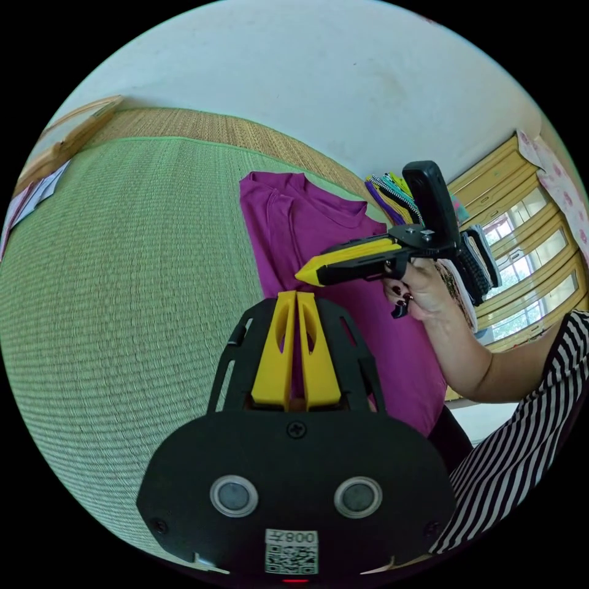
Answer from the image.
**how far is pixel (387,254) from pixel (310,161) in real life**
roughly 20.0 inches

**Which is farther from the spot the photo was taken from, pixel (310,161) or pixel (354,248)?**
pixel (310,161)

**Which is nearer to us in this shot, pixel (352,419) or pixel (270,211)?**
pixel (352,419)

